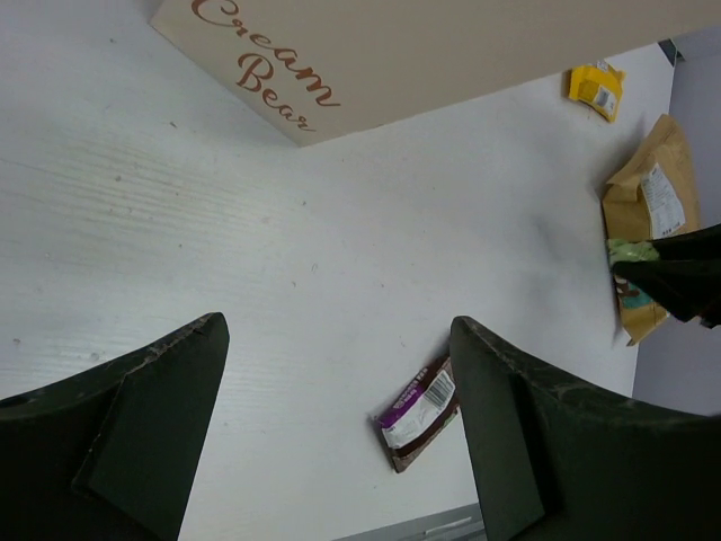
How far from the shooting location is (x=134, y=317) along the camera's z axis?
0.785ft

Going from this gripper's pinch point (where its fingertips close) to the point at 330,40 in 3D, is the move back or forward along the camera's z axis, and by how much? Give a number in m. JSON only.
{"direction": "forward", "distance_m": 0.046}

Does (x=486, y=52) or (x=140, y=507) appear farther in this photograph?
(x=486, y=52)

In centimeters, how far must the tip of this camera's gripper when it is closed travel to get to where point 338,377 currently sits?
19.0

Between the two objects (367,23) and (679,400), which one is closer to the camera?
(367,23)

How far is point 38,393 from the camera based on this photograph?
0.081 metres

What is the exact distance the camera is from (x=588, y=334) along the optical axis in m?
0.589

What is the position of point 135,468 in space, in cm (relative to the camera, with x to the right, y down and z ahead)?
(-4.4, 3.9, 8.9)

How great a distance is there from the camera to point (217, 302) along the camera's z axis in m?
0.268

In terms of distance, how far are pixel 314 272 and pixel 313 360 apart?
2.46 inches

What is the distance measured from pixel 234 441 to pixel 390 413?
0.420 feet

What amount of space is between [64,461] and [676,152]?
742mm

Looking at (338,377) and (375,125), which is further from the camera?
(338,377)

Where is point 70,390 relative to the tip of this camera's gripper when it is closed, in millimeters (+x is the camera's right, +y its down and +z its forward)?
(-47, 5, -67)

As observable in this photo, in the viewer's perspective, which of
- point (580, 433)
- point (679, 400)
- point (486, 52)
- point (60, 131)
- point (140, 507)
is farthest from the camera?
point (679, 400)

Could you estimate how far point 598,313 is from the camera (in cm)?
60.6

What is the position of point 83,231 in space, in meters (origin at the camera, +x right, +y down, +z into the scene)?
(-0.136, -0.022, 0.222)

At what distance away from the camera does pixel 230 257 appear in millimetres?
271

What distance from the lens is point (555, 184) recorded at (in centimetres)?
51.1

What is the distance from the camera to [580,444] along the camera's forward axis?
2.50 inches

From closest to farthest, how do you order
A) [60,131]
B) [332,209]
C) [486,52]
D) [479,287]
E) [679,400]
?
1. [486,52]
2. [60,131]
3. [332,209]
4. [479,287]
5. [679,400]

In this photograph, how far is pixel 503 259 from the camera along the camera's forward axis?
45.3 centimetres

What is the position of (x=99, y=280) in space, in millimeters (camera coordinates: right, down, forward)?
(-131, 3, 227)

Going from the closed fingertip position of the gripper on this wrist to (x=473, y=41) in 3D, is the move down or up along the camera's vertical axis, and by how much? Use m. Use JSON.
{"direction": "up", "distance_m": 0.106}

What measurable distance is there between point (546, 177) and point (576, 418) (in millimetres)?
489

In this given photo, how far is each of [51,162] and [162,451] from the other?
0.579ft

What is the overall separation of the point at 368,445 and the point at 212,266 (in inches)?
7.62
